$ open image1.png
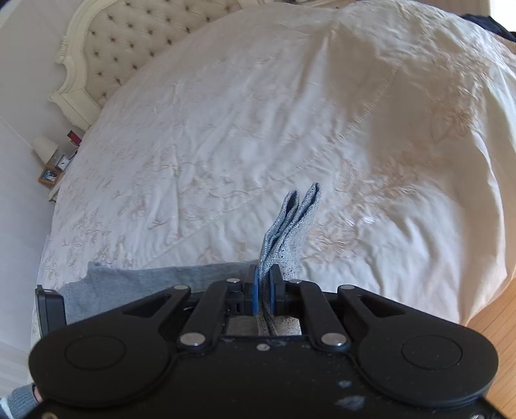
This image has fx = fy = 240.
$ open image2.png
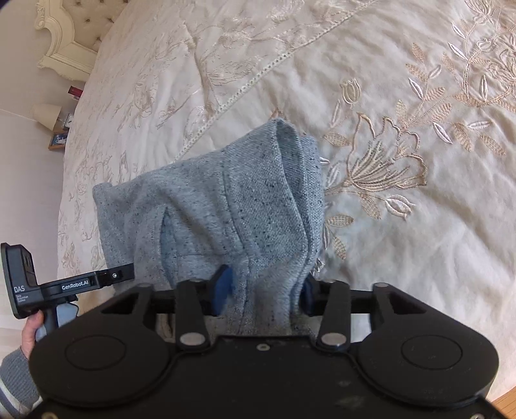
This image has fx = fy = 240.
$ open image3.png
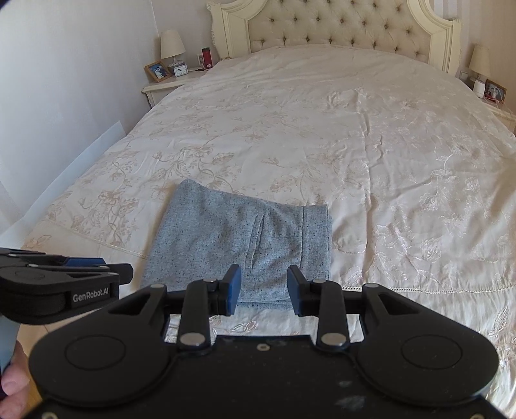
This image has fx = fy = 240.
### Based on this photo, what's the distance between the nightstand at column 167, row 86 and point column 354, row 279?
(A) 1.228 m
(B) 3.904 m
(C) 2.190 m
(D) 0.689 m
(C)

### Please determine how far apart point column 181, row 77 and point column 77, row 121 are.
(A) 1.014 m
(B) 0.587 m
(A)

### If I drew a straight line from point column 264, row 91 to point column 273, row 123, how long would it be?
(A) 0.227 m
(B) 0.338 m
(B)

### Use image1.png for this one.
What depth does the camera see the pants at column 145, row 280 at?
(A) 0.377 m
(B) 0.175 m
(A)

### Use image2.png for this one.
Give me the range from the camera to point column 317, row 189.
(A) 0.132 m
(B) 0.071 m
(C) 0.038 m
(A)

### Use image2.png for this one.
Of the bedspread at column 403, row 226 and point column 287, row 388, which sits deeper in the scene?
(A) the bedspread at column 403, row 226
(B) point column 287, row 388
(A)

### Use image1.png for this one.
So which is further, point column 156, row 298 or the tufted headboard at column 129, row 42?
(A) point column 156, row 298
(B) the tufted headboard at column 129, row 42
(B)

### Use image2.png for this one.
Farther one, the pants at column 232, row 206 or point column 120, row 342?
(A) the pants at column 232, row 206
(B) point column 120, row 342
(A)

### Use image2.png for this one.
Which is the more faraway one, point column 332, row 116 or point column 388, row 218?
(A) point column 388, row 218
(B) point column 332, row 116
(B)

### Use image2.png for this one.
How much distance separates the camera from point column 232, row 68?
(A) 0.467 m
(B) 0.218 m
(B)

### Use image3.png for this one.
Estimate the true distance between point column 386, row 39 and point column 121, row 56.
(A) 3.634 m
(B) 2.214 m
(B)

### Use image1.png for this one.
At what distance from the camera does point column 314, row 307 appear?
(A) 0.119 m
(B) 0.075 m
(B)

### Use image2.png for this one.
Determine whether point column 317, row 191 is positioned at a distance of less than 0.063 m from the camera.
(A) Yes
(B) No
(B)

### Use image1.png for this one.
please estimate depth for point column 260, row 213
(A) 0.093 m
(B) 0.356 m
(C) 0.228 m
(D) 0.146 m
(B)

